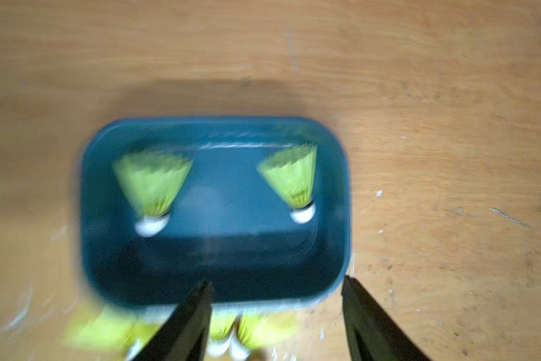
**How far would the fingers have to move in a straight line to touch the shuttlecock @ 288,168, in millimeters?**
132

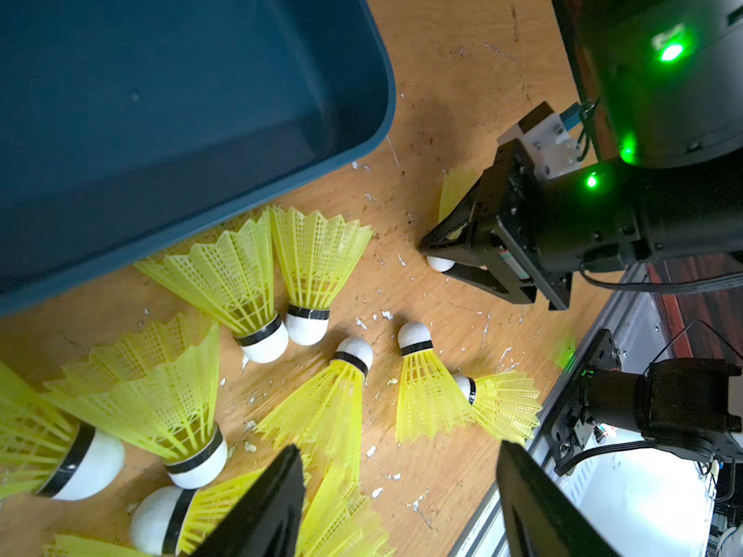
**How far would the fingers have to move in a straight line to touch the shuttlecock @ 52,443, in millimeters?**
143

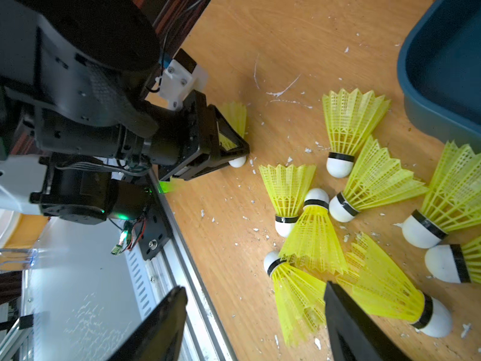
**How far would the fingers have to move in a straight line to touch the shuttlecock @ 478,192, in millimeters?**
185

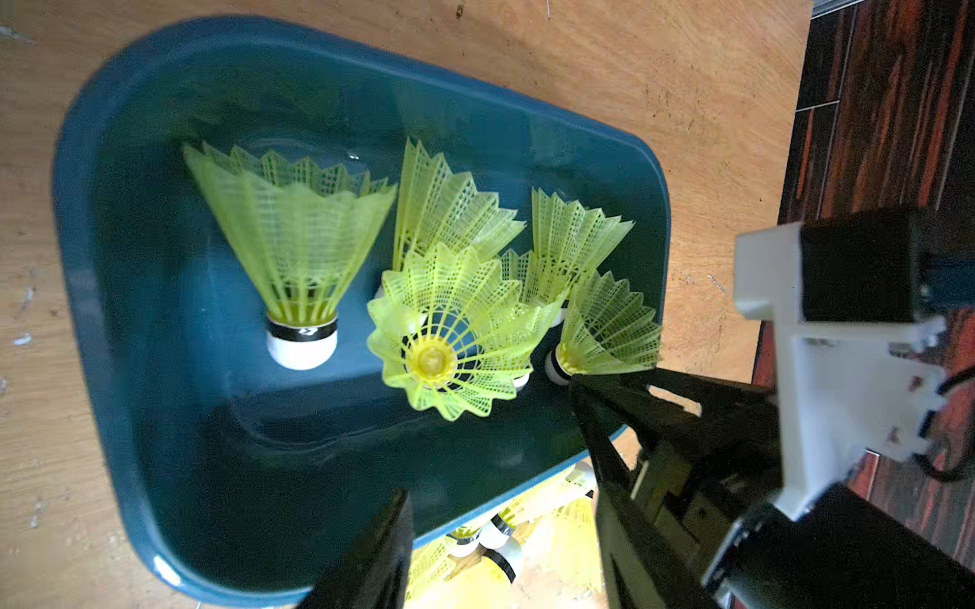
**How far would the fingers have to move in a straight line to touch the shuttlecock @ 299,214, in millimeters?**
104

